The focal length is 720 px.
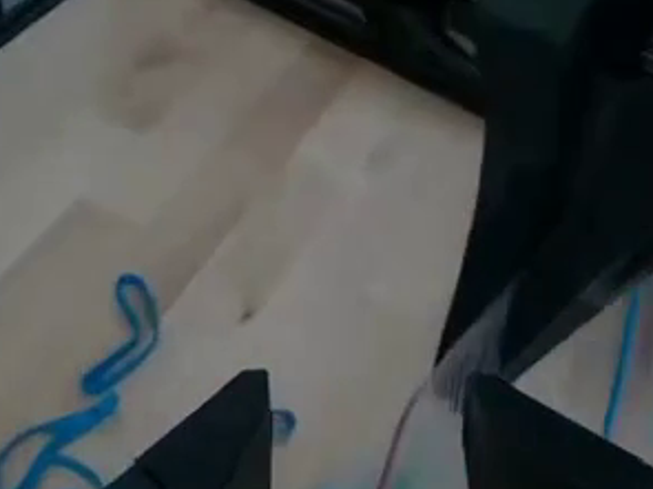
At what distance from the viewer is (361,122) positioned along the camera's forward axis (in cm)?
51.1

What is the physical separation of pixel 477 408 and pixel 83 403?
298mm

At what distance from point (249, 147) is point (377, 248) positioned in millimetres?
109

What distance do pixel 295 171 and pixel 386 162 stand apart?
6.5cm

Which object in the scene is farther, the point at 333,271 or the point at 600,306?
the point at 333,271

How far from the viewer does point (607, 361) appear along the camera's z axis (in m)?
0.434

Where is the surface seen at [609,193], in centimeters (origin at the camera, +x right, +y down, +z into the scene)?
(5.2, -0.9, 13.6)

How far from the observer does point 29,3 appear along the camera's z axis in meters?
0.509

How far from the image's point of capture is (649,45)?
14.0 centimetres

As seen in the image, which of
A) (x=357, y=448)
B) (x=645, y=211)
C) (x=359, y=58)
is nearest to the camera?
(x=645, y=211)

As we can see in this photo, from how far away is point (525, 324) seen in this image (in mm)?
147

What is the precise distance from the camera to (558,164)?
144 mm

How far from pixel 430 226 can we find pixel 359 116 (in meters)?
0.101

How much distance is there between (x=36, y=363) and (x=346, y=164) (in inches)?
9.21

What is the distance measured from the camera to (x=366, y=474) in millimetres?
359

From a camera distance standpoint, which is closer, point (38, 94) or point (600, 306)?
point (600, 306)

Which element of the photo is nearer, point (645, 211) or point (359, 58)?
point (645, 211)

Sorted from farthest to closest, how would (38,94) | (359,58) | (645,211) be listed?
(359,58) > (38,94) > (645,211)

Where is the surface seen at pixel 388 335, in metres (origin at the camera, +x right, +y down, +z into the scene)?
(0.035, 0.052, 0.412)

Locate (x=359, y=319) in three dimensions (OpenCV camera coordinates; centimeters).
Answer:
(1.9, 4.4, 41.4)

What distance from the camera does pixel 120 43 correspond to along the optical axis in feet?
1.657

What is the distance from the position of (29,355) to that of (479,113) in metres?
0.354

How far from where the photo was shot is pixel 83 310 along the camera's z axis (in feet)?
1.239
